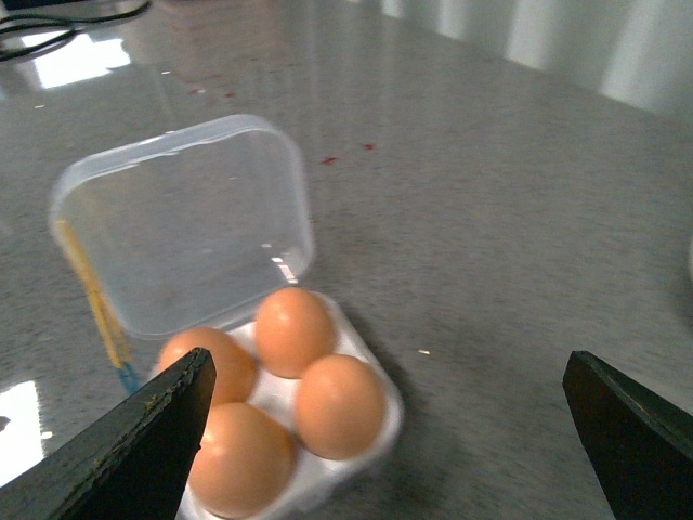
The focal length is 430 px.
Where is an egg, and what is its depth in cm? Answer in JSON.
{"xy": [340, 394], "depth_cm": 17.7}
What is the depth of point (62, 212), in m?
0.16
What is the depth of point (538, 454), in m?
0.21
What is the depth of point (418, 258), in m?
0.32
